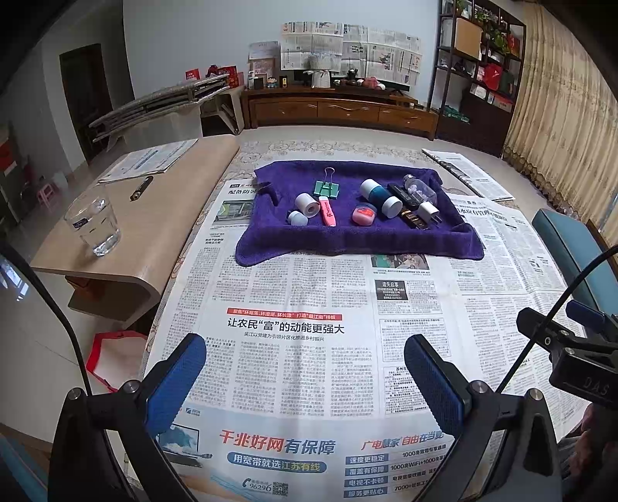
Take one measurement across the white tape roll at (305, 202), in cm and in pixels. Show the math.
Real size ≈ 4.1 cm
Opposite edges: (297, 196), (316, 214)
Apparent size = √((316 − 297)² + (214 − 196)²) = 26 px
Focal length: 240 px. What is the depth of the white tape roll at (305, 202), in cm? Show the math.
Depth = focal length × real size ÷ apparent size = 240 × 4.1 ÷ 26 = 37.8 cm
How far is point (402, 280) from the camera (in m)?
0.300
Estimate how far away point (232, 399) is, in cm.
20.8
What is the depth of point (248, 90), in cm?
165.5
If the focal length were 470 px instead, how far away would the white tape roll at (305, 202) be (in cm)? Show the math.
Depth = focal length × real size ÷ apparent size = 470 × 4.1 ÷ 26 = 74.1 cm
